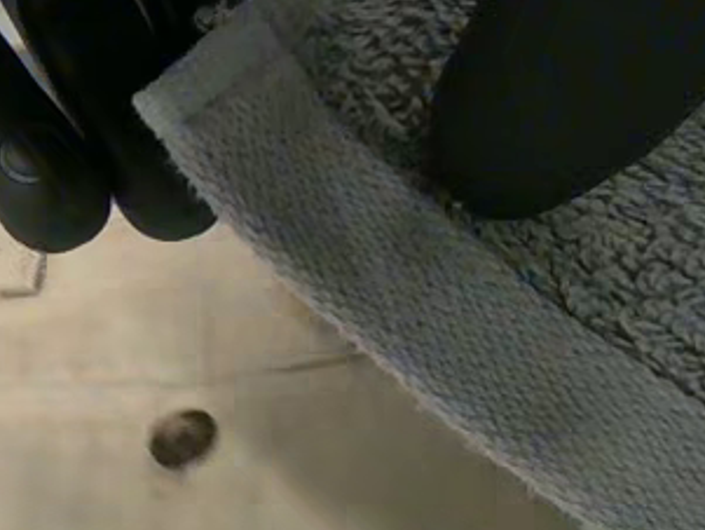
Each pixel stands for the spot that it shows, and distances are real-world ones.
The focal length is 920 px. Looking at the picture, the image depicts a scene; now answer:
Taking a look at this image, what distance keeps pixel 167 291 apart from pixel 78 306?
0.027 m

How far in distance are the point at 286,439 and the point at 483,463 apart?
41mm

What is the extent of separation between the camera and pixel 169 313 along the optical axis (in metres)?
0.240

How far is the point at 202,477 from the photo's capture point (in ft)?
0.621

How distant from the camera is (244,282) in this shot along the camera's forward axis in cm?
24.3

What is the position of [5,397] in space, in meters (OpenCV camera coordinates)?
(-0.086, 0.033, 0.221)

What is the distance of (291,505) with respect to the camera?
0.181m

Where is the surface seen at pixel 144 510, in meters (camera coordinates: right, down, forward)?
(-0.042, 0.050, 0.185)

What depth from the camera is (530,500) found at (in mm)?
180

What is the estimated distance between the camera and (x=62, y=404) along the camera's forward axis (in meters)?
0.215

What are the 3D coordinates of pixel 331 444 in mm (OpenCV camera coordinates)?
(-5, 37, 192)

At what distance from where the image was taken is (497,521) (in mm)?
177

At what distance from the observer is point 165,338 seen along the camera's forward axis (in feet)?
0.763

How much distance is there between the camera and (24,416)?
214 mm
